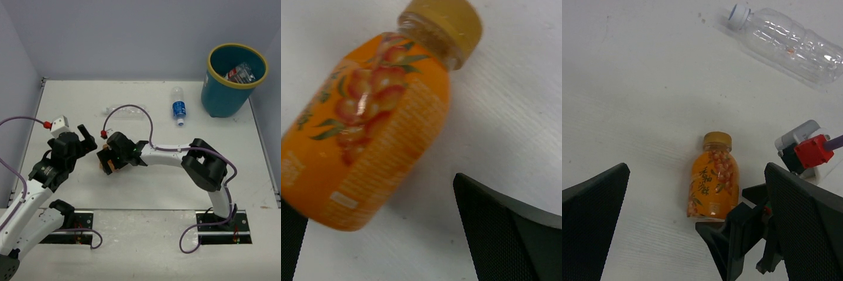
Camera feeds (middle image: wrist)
How far do I need to slide sideways to line up with the orange bottle at (370, 112)? Roughly is fine.
Left by 5 mm.
